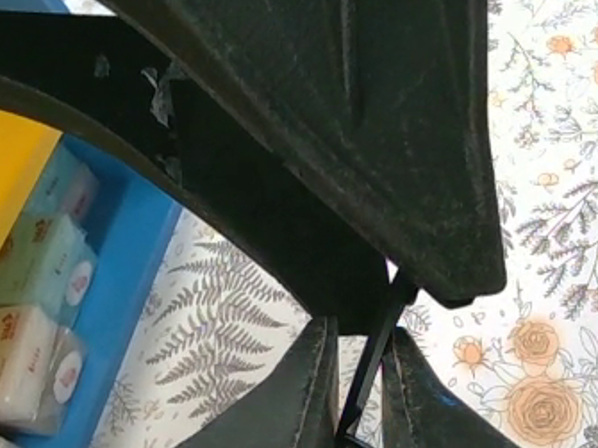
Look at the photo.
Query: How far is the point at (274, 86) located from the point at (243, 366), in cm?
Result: Around 37.1 cm, point to point.
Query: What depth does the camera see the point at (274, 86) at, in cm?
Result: The point at (274, 86) sits about 10.6 cm away.
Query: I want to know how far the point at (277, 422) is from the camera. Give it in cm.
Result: 9.0 cm from the camera.
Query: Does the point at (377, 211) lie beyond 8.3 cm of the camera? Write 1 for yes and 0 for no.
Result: 1
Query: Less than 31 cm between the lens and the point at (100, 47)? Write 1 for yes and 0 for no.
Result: 1
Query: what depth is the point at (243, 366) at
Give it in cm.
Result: Looks like 45.8 cm.
